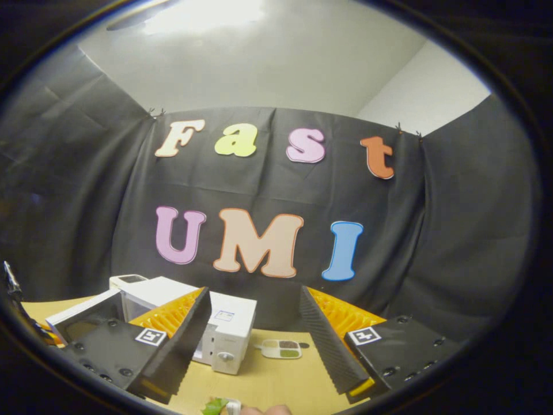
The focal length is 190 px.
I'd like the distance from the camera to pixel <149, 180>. approximately 83.9 cm
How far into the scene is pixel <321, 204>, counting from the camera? approximately 81.7 cm
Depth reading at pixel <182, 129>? approximately 93.6 cm
